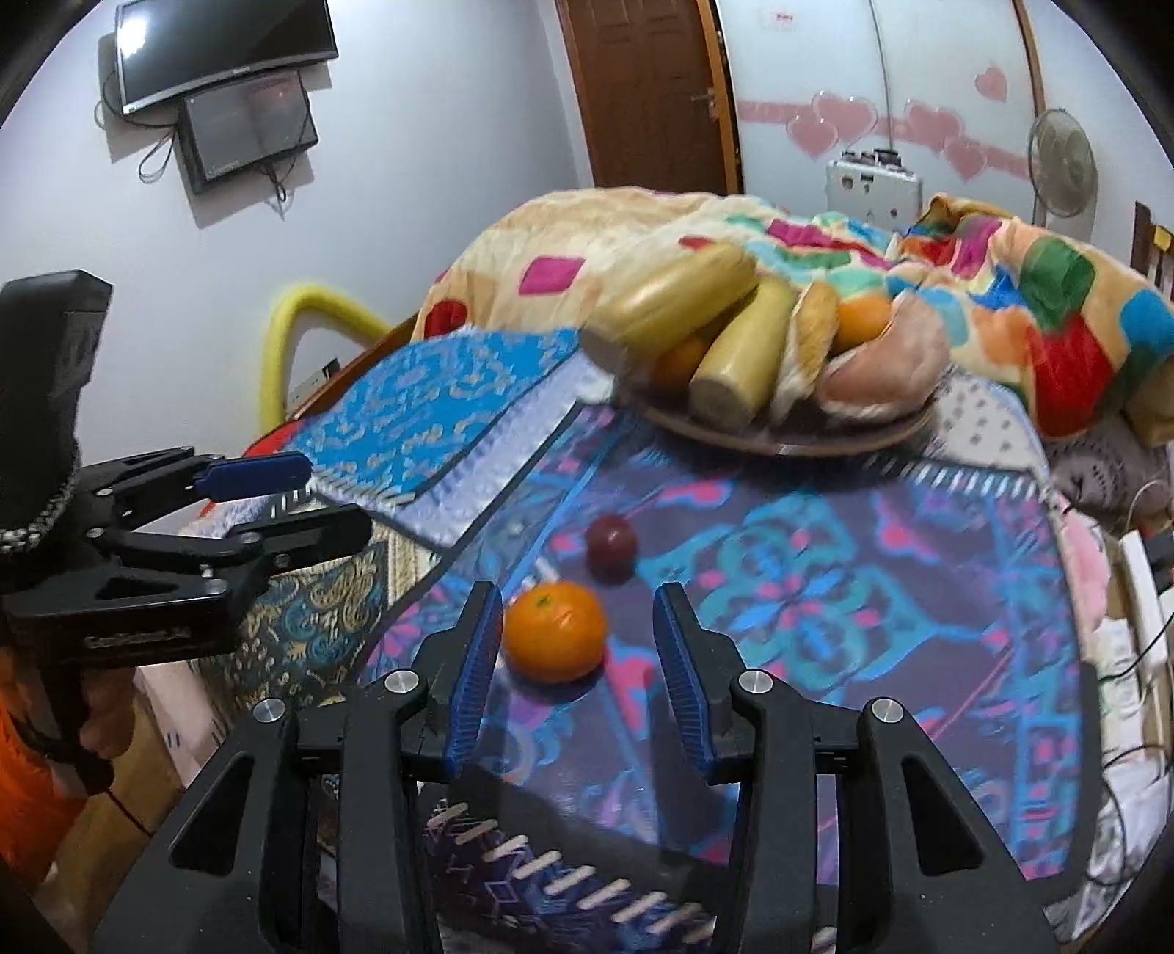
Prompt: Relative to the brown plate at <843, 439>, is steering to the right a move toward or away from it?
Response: Toward

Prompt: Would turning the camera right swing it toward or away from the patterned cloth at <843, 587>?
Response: Toward

